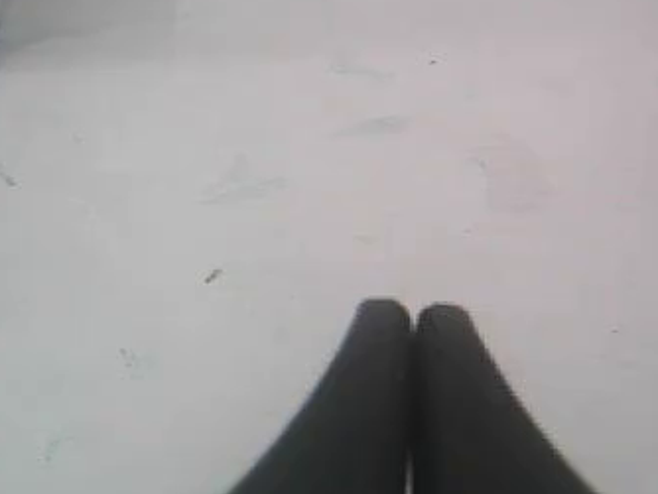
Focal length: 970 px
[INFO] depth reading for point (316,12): 498 mm
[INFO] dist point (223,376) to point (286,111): 149 mm
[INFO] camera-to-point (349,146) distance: 410 mm
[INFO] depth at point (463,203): 381 mm
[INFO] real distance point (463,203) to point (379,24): 147 mm
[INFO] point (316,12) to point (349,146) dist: 120 mm
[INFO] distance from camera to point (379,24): 488 mm
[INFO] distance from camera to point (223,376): 324 mm
